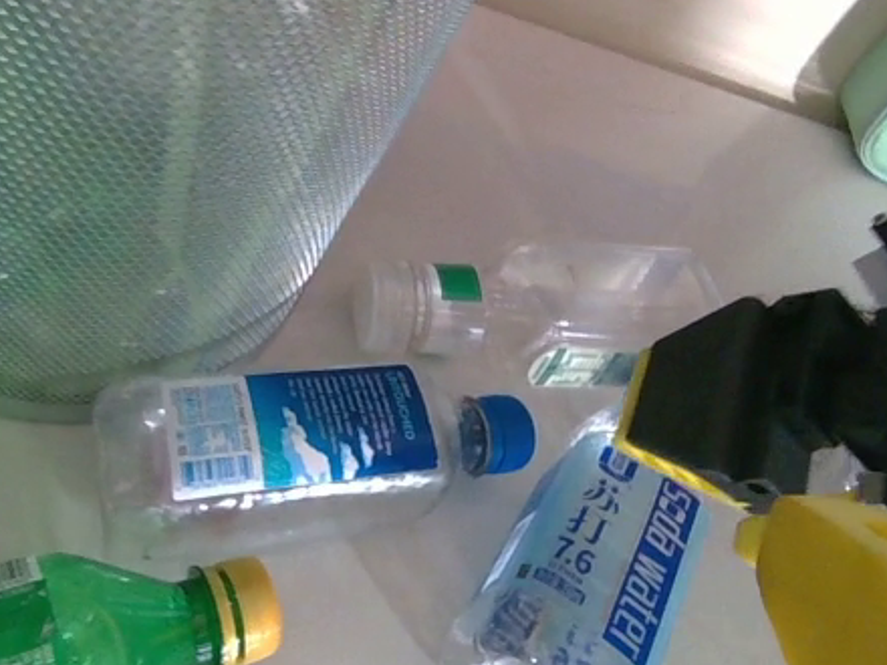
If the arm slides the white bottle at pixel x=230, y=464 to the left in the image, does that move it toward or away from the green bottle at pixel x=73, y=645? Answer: toward
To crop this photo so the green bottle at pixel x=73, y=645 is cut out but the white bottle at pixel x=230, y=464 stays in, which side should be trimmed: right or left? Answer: left
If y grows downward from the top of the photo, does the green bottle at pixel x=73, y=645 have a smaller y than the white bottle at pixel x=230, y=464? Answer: no
